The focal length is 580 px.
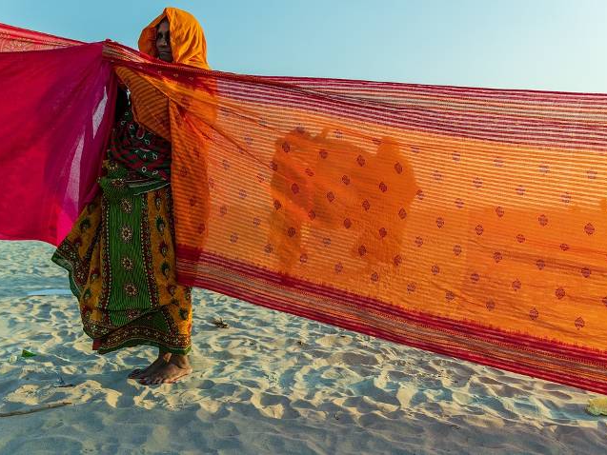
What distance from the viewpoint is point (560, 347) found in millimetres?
2534

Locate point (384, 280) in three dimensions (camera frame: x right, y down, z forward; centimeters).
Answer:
(39, 25, 279)

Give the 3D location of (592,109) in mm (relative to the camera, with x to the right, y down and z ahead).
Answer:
(1226, -500, 2475)

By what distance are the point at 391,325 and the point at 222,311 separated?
313 centimetres

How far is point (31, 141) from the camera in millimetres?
3292

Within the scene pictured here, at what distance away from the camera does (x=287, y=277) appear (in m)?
2.91

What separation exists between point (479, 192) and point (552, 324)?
0.66 meters

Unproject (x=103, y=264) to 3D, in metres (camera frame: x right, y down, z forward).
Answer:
(-1.15, 0.21, 3.29)

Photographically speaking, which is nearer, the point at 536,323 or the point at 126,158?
the point at 536,323

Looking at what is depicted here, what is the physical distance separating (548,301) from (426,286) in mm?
529

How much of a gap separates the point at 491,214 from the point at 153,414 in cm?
196

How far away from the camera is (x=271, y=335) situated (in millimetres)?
4758

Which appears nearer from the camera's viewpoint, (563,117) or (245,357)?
(563,117)

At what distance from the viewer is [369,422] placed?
2987 millimetres

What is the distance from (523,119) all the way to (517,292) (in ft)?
2.55

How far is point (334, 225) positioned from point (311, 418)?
1.03 metres

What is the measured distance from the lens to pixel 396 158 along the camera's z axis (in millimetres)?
2778

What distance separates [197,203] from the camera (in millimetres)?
3102

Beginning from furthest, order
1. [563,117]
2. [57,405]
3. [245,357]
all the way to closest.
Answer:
[245,357] > [57,405] > [563,117]

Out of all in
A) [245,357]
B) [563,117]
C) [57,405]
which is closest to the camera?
[563,117]

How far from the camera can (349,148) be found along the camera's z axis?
2846 mm

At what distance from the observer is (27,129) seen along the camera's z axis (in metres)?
3.28
